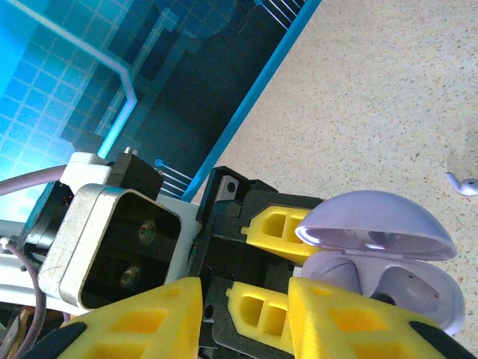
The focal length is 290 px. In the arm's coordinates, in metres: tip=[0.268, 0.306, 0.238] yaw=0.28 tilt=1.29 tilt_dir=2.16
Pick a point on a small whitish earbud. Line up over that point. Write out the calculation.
Small whitish earbud: at (465, 187)
Going straight down, the gripper lands: below the image
Offset right in the image ~ 0.057 m
Offset up in the image ~ 0.125 m
Image right, in the arm's axes = (cos(yaw), sin(yaw)) = (cos(0.28), sin(0.28)) = (0.961, 0.276)
Image up, in the arm's axes = (-sin(yaw), cos(yaw)) = (-0.276, 0.961)
Move = offset right * image right + offset up * image up = 0.057 * (0.961, 0.276) + 0.125 * (-0.276, 0.961) = (0.020, 0.136) m
Goal = tip + move = (0.268, 0.306) + (0.020, 0.136) = (0.288, 0.442) m
Distance to move = sqrt(0.020**2 + 0.136**2) = 0.137 m
Lined up already (within 0.02 m)? 0.137 >= 0.02, so no
